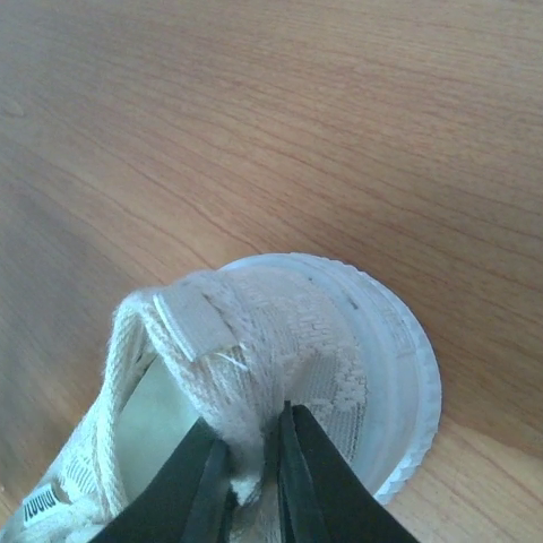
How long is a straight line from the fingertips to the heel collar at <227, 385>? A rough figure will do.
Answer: 2cm
